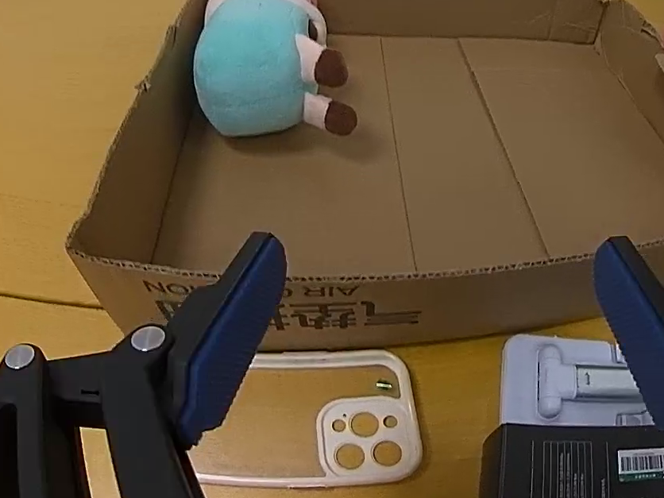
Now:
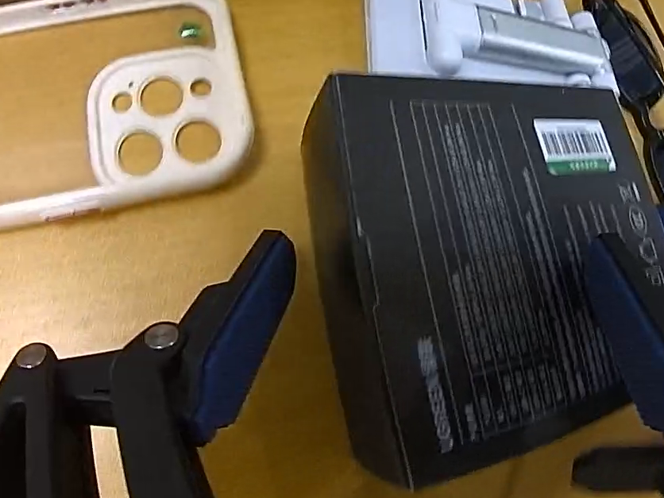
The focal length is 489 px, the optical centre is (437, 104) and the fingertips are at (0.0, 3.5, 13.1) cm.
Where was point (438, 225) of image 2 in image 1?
out of view
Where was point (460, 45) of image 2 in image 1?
[560, 398]
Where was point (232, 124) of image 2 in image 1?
[409, 444]
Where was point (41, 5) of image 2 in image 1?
[282, 358]
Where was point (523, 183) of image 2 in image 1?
[599, 486]
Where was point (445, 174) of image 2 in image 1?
[554, 480]
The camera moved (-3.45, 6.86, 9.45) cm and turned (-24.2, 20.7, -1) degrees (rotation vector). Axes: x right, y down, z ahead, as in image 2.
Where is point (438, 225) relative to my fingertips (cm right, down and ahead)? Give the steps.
Same point in image 1: out of view, so can't triangulate
Depth by eye: about 10.7 cm
Right of the camera = (x - centre x) * depth / focal length = (438 - 437) * 10.7 / 489 = 0.0 cm
Down from the camera = (y - centre y) * depth / focal length = (225 - 104) * 10.7 / 489 = 2.6 cm
From the fingertips = (right, down, depth) - fingertips = (0.0, 2.6, 10.7) - (0.0, 3.5, 13.1) = (0.0, -0.9, -2.4) cm
Would closing now pinch that exact spot? maybe
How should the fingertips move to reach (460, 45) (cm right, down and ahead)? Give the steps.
Same point in image 1: (560, 398)
Lens distortion: too large to triangulate
Depth by eye: about 17.1 cm
Right of the camera = (x - centre x) * depth / focal length = (460 - 437) * 17.1 / 489 = 0.8 cm
Down from the camera = (y - centre y) * depth / focal length = (45 - 104) * 17.1 / 489 = -2.1 cm
From the fingertips = (right, down, depth) - fingertips = (0.8, -2.1, 17.1) - (0.0, 3.5, 13.1) = (0.8, -5.6, 4.0) cm
Would closing now pinch that exact spot? no
